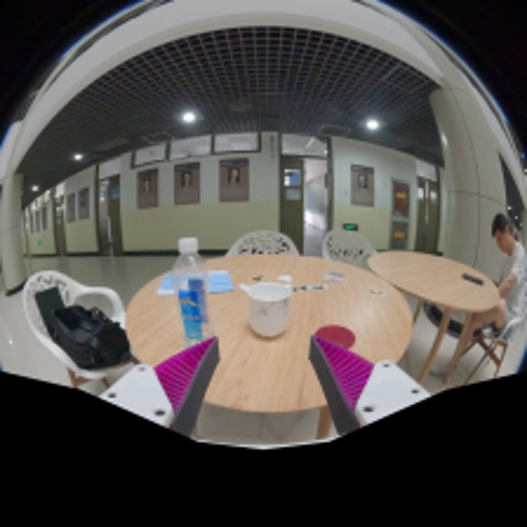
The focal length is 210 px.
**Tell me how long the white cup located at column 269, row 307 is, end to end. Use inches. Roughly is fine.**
Best guess, 5in.

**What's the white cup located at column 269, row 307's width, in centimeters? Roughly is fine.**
It measures about 8cm.

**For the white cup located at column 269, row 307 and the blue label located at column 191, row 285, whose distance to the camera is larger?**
The white cup is further.

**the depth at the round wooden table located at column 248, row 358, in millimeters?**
It's roughly 360mm from the lens.

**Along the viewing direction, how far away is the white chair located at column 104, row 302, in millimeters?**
I'd say 2025mm.

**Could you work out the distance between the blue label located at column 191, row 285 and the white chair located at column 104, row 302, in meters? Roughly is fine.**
Straight line: 2.63m.

